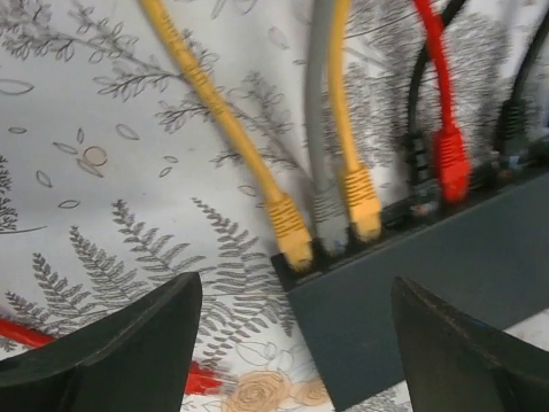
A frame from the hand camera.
I'm trying to figure out if point column 36, row 29 or point column 365, row 138 is closer to the camera. Which? Point column 36, row 29.
For this image, determine the depth of point column 424, row 350. 10.7cm.
Point column 420, row 402 from point column 365, row 138, distance? 11.2cm.
